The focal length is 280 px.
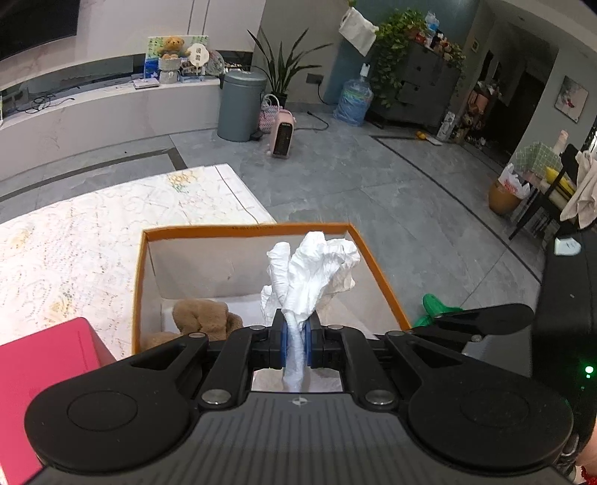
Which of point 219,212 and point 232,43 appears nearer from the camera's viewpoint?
point 219,212

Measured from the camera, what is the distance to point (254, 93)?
1.264m

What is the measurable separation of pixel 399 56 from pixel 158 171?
2.024 m

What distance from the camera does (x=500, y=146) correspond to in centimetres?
377.9

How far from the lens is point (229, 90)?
1.244 metres

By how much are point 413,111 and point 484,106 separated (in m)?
2.246

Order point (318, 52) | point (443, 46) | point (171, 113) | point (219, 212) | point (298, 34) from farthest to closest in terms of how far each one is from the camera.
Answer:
point (443, 46) > point (318, 52) > point (298, 34) > point (171, 113) > point (219, 212)

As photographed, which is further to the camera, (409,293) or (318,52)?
(318,52)

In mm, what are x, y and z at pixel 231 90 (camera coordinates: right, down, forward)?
(-346, -837, 1238)

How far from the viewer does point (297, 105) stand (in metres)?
2.007

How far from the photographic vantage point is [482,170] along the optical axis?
2.509 metres

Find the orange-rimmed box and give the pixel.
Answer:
(139, 291)

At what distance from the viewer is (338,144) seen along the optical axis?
68.60 inches

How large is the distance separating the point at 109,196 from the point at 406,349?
465 mm

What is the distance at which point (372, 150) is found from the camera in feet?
5.947

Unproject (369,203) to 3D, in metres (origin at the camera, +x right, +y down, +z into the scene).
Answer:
(0.335, -0.236, 1.299)

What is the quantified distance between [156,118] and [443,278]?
5.229ft

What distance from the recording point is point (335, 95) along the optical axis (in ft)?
6.957
